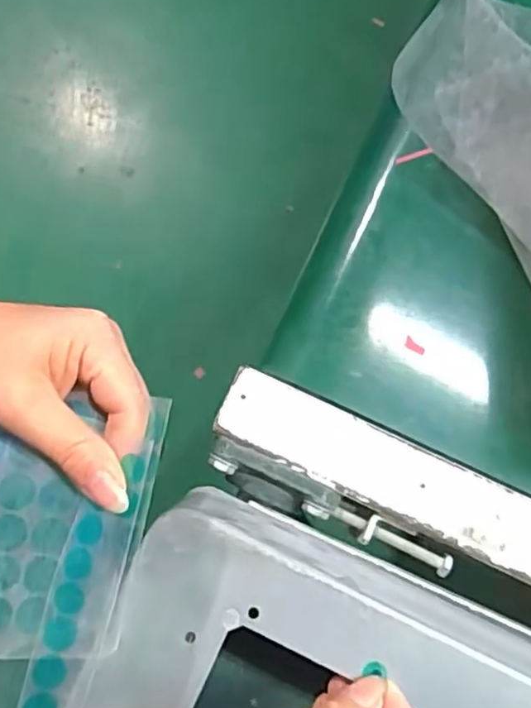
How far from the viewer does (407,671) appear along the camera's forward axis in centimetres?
29.4

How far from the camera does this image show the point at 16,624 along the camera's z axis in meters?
0.26

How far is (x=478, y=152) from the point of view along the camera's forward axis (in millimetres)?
440

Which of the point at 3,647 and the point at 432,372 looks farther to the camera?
the point at 432,372

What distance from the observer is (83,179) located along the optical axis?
1.29 metres

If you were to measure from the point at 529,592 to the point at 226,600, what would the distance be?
226 mm

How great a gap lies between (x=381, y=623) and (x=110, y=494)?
5.39 inches

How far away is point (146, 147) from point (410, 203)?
94.2cm

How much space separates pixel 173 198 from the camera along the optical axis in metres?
1.27

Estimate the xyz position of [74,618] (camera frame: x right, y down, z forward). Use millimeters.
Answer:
(-72, 98, 251)

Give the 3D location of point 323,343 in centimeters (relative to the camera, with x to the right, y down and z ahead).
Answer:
(4.1, -0.9, 44.5)

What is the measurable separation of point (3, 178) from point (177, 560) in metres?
1.24

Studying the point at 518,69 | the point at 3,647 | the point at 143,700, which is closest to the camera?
the point at 3,647

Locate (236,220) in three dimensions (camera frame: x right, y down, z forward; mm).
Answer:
(-56, -273, 1270)

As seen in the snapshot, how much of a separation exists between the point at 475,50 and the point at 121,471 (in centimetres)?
39.5

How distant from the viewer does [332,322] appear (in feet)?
1.47

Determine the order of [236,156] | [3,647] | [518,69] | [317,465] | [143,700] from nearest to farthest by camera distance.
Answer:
[3,647], [143,700], [317,465], [518,69], [236,156]

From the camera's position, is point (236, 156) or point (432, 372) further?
point (236, 156)

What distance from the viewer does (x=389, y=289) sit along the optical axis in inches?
17.68

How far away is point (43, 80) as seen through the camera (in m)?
1.26

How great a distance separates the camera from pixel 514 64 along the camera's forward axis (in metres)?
0.47

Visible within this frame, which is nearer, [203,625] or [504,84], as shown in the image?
[203,625]

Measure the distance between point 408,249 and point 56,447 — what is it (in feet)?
0.97
